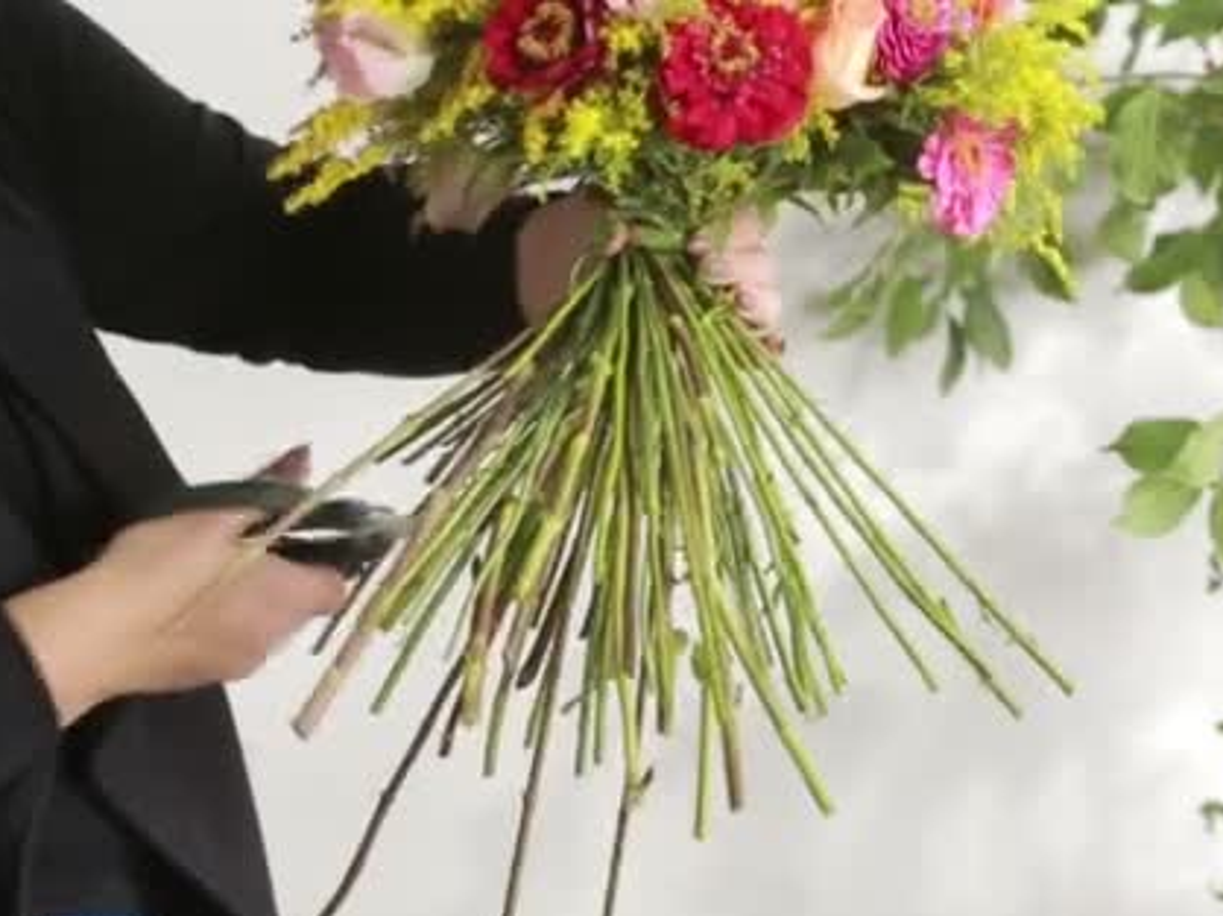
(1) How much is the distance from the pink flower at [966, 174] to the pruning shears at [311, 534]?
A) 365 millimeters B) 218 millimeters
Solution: A
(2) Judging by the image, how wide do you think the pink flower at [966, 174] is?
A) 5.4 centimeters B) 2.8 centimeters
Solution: A
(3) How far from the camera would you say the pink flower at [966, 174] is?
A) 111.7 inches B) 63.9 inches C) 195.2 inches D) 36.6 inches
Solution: B
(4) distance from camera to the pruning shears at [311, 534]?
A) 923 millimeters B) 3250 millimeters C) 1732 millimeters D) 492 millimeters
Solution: C
